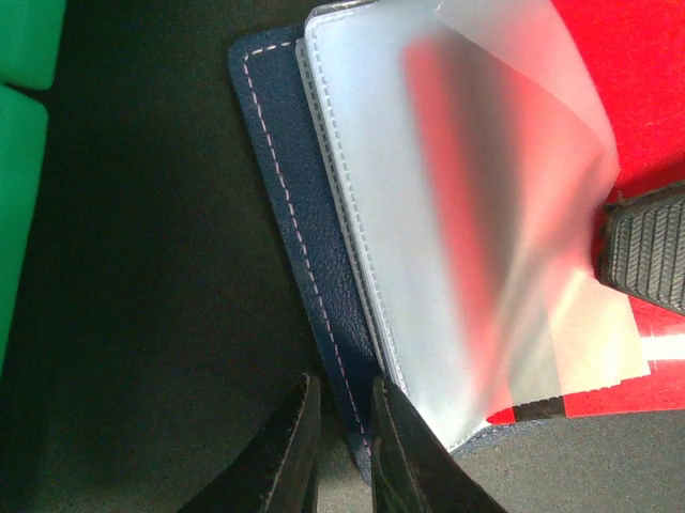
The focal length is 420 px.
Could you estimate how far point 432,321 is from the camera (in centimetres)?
9.6

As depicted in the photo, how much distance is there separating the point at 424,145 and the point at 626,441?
97 millimetres

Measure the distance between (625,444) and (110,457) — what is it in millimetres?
130

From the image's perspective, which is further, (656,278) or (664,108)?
(664,108)

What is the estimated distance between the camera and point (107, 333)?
0.09 m

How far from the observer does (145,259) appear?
0.289ft

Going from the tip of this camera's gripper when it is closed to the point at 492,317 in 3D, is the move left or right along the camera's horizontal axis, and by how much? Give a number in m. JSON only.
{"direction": "right", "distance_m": 0.034}

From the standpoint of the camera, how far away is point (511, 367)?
10.0cm

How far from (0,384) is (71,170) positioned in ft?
0.15

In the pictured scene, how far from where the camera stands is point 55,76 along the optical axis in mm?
82

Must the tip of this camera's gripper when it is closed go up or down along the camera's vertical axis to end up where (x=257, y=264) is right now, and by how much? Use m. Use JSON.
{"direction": "up", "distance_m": 0.032}

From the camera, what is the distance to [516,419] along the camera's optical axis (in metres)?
0.10

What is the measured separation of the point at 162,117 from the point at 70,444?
0.239 feet

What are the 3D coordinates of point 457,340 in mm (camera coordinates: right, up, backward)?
(26, -19, -97)

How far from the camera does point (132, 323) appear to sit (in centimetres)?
8.9

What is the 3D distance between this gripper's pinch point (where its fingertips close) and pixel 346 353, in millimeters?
12

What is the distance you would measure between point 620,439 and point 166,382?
0.385ft

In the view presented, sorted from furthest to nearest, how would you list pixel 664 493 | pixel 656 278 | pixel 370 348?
pixel 664 493 → pixel 370 348 → pixel 656 278

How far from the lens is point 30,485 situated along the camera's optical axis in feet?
0.29

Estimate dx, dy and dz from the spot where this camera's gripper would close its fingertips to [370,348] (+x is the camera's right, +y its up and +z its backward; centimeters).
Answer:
(0.6, 1.3, -0.1)

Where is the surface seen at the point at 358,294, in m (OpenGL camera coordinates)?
(0.003, -0.008, -0.095)

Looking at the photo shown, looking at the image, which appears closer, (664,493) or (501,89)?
(501,89)

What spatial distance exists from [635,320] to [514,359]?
0.100 ft

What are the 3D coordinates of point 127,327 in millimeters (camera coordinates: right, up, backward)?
(-46, -14, -89)

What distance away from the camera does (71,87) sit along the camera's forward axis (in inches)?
3.23

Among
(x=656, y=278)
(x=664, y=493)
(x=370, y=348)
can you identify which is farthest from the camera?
(x=664, y=493)
